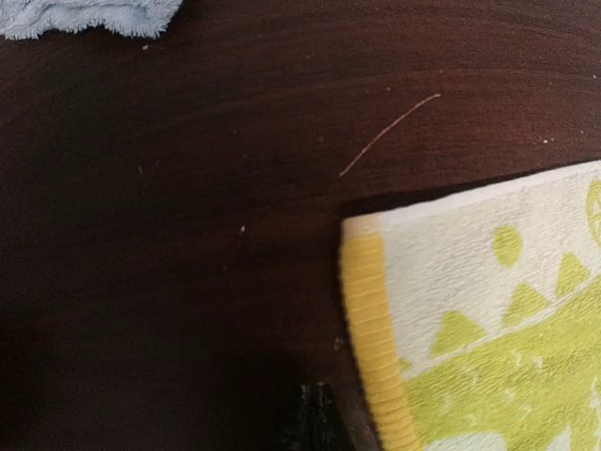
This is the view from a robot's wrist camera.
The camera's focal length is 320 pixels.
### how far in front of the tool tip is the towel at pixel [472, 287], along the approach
2.4 centimeters.

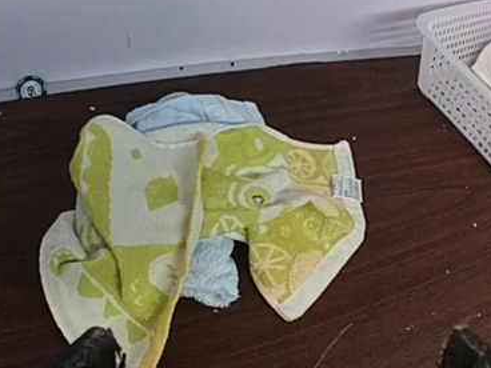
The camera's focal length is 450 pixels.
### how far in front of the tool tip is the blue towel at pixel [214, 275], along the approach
21.6 centimeters.

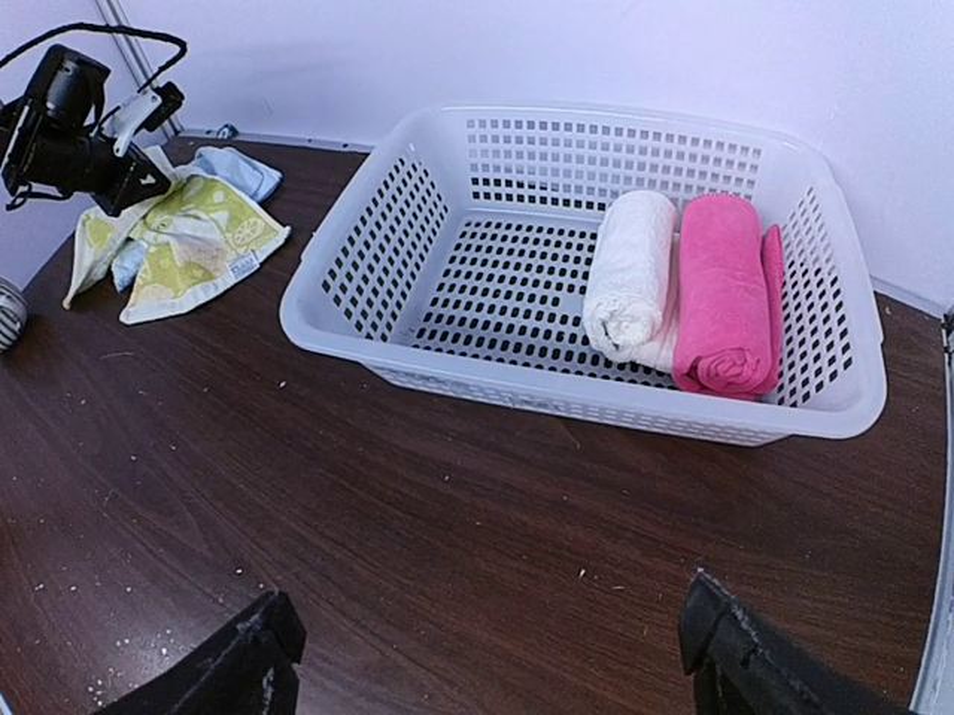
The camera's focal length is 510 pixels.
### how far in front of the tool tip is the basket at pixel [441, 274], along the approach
34.9 centimeters.

